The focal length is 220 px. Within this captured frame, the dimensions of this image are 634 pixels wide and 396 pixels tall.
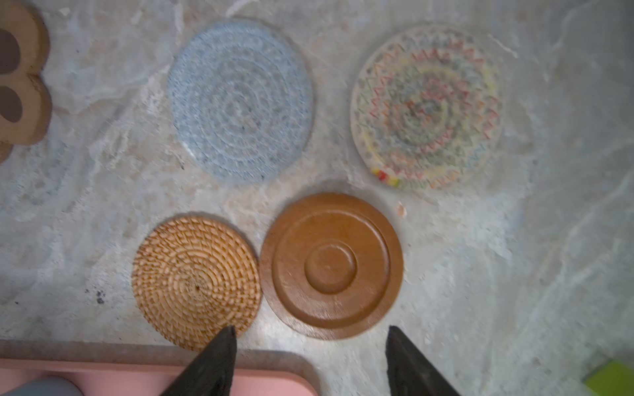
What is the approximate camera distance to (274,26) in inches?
6.38

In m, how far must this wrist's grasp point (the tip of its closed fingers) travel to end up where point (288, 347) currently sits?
0.11

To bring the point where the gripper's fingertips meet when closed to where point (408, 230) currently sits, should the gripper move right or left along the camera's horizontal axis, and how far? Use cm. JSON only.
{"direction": "right", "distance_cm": 7.8}

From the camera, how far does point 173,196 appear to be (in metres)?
0.18

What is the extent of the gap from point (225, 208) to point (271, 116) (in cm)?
7.5

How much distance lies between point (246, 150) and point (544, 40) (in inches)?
8.75

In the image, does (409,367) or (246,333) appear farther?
(246,333)

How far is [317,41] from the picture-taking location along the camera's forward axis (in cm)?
16.2

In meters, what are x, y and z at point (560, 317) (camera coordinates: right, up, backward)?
(0.201, -0.080, -0.177)

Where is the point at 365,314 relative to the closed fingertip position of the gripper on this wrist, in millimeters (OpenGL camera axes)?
(45, -26, -78)

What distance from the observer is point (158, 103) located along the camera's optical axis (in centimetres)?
17.3

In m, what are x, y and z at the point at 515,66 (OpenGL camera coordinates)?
(0.147, 0.094, -0.157)

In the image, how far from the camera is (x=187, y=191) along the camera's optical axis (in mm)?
178

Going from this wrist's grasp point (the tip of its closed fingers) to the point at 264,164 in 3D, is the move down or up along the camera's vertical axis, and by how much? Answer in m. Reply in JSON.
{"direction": "up", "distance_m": 0.083}

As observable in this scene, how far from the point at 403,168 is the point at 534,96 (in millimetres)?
103

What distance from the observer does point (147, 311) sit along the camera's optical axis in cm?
18.5

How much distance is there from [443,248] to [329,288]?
94 millimetres

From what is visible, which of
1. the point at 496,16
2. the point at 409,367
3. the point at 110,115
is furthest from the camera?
the point at 110,115

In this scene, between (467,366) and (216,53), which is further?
(467,366)

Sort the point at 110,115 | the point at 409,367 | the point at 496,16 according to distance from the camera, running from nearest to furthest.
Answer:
the point at 409,367, the point at 496,16, the point at 110,115

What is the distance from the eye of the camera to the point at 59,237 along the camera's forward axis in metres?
0.19

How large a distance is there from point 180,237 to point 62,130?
0.405 feet

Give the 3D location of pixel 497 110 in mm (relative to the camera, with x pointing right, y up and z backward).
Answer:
(131, 64, -154)

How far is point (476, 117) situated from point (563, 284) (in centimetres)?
14.2

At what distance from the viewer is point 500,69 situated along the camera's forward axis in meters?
0.16

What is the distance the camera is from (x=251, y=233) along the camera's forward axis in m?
0.18

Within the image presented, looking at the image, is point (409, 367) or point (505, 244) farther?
point (505, 244)
